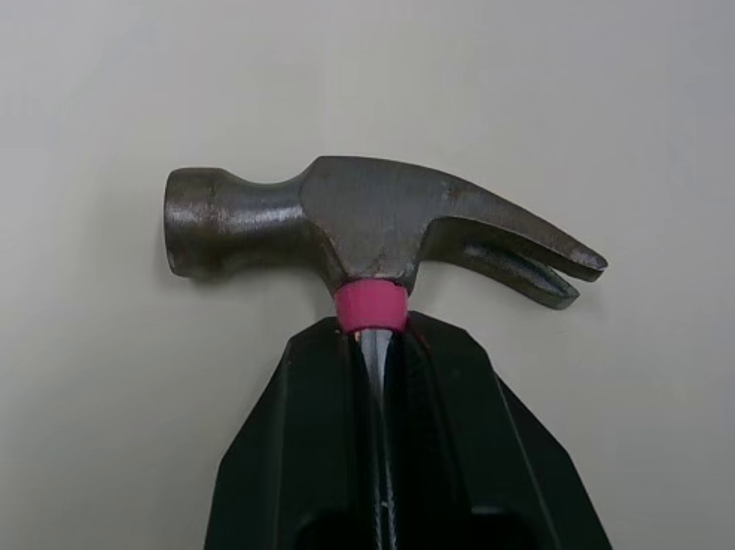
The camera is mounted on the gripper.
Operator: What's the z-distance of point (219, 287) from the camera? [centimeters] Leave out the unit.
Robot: 11.5
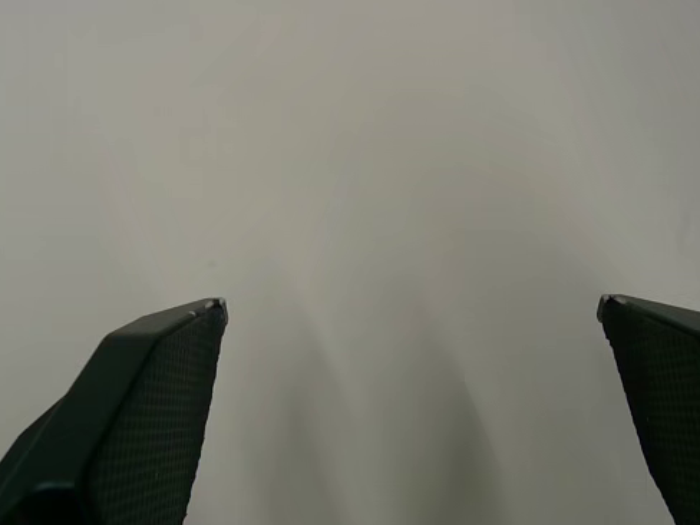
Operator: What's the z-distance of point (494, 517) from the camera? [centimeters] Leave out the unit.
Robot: 12.0
